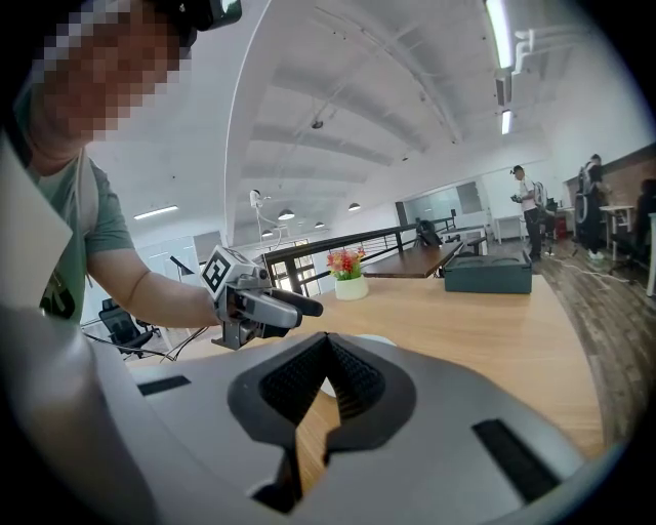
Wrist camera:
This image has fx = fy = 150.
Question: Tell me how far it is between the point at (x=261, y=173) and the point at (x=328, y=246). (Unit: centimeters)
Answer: 444.0 centimeters.

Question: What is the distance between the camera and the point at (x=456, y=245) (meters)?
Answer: 1.080 meters.

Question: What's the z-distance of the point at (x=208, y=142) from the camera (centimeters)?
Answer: 227.6 centimeters.

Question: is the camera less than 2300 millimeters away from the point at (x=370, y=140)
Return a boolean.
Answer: False

